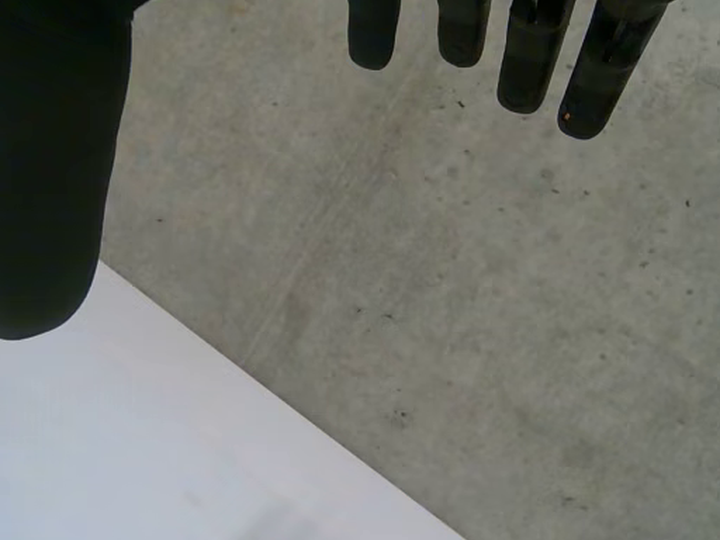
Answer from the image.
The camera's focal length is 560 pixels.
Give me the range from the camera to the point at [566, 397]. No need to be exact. About 62 cm.
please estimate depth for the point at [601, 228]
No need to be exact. About 61 cm.
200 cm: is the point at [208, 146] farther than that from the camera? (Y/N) N.
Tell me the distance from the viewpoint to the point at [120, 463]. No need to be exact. About 46 cm.
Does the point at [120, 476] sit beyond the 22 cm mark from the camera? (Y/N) Y.
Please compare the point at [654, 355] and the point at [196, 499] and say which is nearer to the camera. The point at [196, 499].
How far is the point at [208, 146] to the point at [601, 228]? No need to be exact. About 51 cm.
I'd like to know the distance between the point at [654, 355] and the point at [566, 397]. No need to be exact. About 10 cm.
